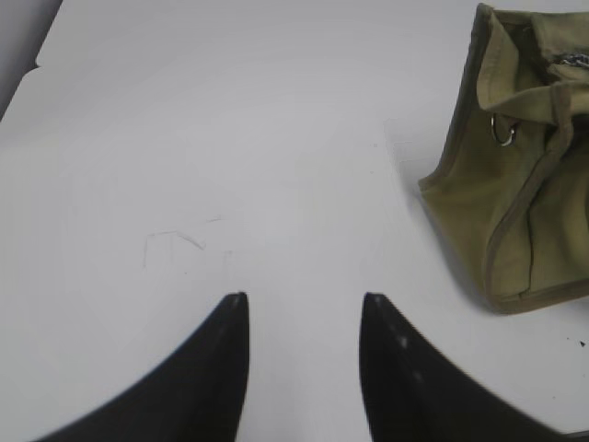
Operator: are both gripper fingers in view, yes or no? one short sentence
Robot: Yes, both fingers are in view.
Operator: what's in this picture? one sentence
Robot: An olive-green item with a small metal ring sits at the right of a mostly bare white surface, with two black gripper fingertips at the bottom.
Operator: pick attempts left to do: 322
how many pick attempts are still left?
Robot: 322 pick attempts
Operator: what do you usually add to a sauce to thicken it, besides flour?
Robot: Cornstarch mixed with cold water
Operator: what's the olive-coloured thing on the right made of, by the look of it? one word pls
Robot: Fabric
Operator: Depth to the point at 94,257, please. (Unit: cm) Reply in plain English.
Robot: The depth of the point at 94,257 is 44.2 centimeters.
